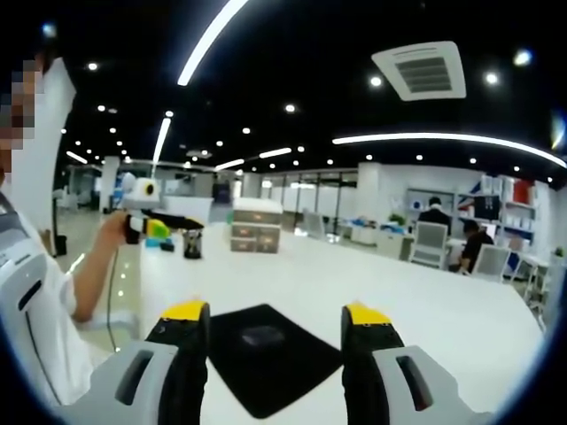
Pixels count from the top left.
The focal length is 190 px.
Pixel 278,212: how much farther than the smooth white desk at 424,311, in cm? Format: JSON -> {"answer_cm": 50.4}
